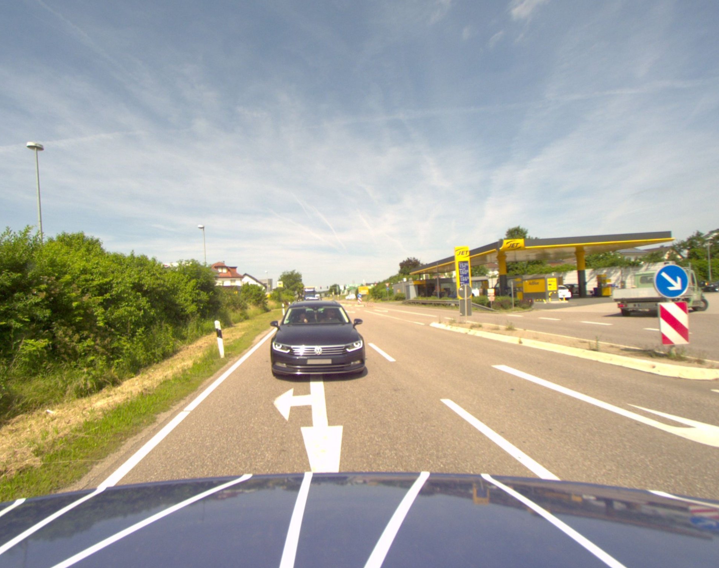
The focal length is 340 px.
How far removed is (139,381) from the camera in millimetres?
7825

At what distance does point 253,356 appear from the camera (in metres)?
9.56

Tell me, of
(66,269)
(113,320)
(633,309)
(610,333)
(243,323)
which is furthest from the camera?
(243,323)

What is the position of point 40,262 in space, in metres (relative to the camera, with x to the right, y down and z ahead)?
(-6.86, -0.47, 6.49)

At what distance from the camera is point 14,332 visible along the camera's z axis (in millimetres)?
5895

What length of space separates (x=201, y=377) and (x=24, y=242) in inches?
195

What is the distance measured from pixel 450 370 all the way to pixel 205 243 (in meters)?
30.1

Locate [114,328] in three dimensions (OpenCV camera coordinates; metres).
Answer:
(-6.93, 1.24, 8.74)

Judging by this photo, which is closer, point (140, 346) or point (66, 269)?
point (66, 269)

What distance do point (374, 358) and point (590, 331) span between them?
9.74 metres

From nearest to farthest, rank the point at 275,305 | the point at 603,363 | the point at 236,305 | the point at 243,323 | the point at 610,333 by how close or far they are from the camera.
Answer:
the point at 603,363, the point at 610,333, the point at 243,323, the point at 236,305, the point at 275,305

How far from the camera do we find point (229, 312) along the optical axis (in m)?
22.0

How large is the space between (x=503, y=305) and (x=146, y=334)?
81.6 ft

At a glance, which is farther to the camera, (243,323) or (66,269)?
(243,323)

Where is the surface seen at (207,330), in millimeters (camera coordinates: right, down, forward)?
(-7448, 2268, 15762)

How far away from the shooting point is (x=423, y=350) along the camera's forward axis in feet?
34.3

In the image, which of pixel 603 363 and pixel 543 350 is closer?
pixel 603 363

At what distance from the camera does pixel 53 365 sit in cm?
697

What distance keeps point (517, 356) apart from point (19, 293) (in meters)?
11.7

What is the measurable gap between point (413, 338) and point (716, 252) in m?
66.1

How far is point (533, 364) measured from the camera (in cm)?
808

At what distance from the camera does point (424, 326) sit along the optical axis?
1729cm

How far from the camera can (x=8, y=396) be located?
4998 mm
